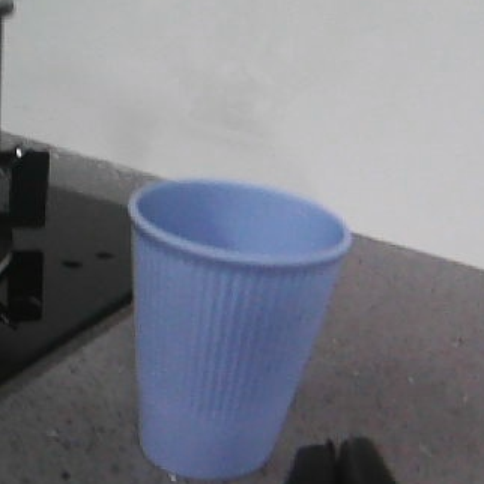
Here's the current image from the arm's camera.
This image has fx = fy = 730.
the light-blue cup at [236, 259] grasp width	0.067 meters
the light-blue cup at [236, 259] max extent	0.117 meters
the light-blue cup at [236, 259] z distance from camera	0.232 meters
